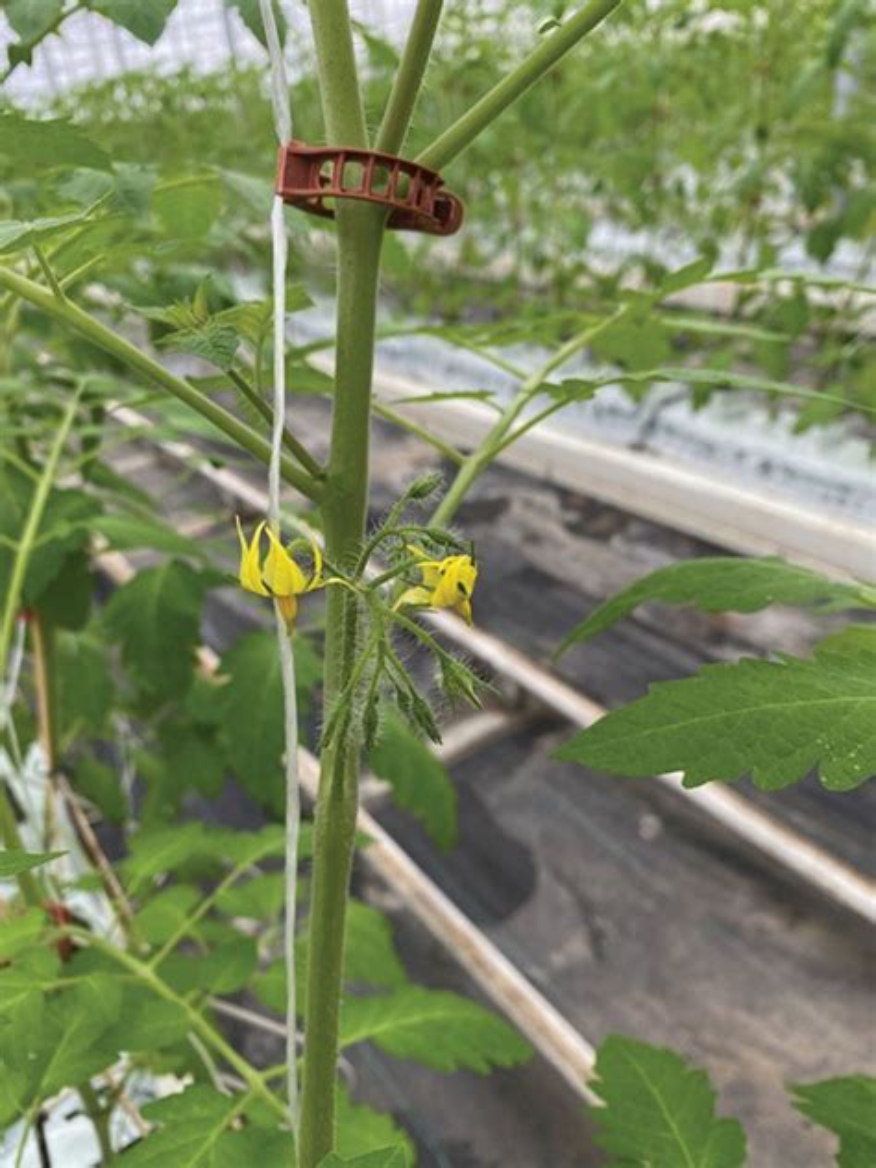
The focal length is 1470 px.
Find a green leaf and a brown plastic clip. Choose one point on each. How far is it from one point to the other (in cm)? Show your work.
Green leaf: at (433, 1030), depth ≈ 42.1 cm
Brown plastic clip: at (366, 185), depth ≈ 28.2 cm
Gap in the image plane ≈ 20.5 cm
Depth gap = 42.1 - 28.2 = 13.9 cm
Total distance = sqrt(gap in the image plane^2 + depth gap^2) = sqrt(20.5^2 + 13.9^2) = 24.8 cm
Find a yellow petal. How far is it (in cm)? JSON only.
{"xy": [250, 560], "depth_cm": 25.1}
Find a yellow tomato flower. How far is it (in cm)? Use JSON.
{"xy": [276, 571], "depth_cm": 25.6}
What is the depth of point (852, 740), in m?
0.288
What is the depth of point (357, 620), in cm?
28.8
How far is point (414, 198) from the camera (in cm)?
29.0
